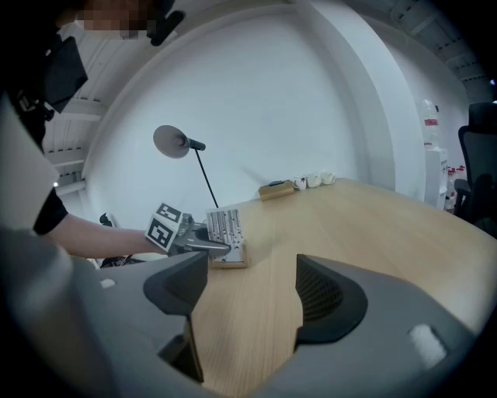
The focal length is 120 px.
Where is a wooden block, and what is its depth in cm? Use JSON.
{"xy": [268, 193], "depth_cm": 77.3}
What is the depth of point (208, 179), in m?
0.937
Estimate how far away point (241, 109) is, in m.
0.748
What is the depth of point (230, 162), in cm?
87.0
